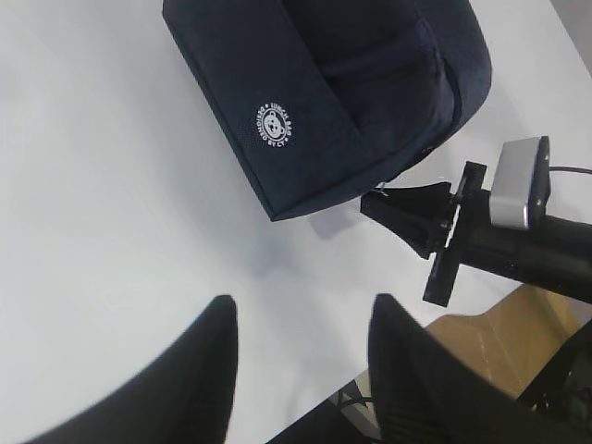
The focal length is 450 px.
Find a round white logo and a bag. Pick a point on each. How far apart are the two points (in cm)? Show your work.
Round white logo: at (274, 125), depth ≈ 38.1 cm
Bag: at (331, 94), depth ≈ 33.7 cm
Gap in the image plane ≈ 4.7 cm
Depth gap = 38.1 - 33.7 = 4.4 cm
Distance = sqrt(gap in the image plane^2 + depth gap^2) = sqrt(4.7^2 + 4.4^2) = 6.4 cm
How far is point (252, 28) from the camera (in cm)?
35.4
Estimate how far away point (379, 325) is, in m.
0.105
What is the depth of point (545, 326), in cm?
151.8
